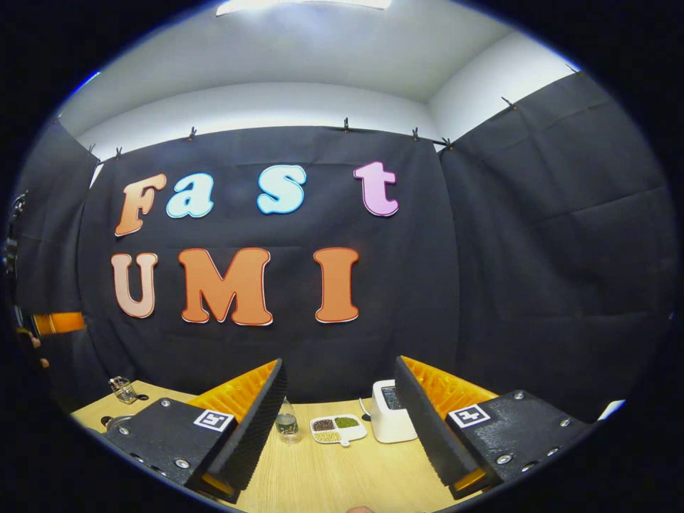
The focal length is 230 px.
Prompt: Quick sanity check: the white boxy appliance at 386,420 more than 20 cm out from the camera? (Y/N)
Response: Y

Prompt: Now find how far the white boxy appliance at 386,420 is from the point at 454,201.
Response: 101.1 cm

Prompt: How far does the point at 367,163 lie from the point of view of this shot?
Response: 94.2 cm

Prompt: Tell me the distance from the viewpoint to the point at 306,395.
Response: 71.8 cm

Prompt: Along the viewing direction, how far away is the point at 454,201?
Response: 95.4 cm

